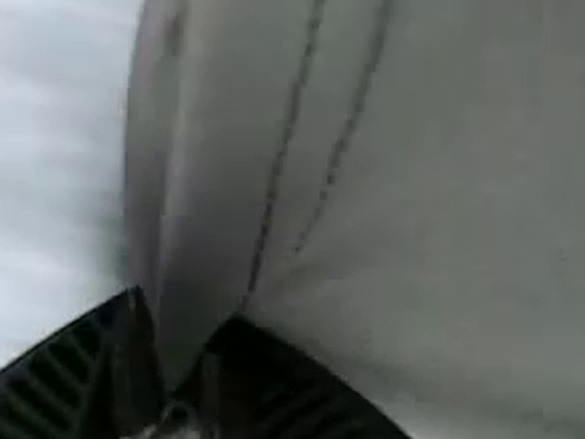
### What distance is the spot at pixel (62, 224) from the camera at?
roughly 11.7 cm

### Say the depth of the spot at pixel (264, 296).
roughly 12.3 cm

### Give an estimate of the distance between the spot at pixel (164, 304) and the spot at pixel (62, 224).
roughly 1.7 cm

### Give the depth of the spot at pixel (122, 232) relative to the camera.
roughly 11.7 cm

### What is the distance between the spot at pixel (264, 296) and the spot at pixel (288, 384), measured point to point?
roughly 1.8 cm

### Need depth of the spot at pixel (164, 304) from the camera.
roughly 12.1 cm

